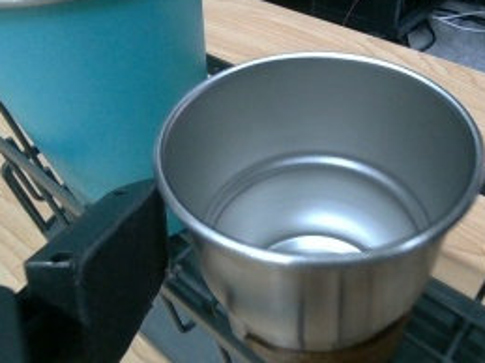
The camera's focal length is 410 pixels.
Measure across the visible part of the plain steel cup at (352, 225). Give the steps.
Real span ≈ 8.1 cm
Endpoints: (267, 58), (399, 317)
Apparent span = √((399 − 267)² + (317 − 58)²) = 291 px
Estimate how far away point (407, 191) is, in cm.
12.6
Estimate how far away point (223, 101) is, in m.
0.121
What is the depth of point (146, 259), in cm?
8.1
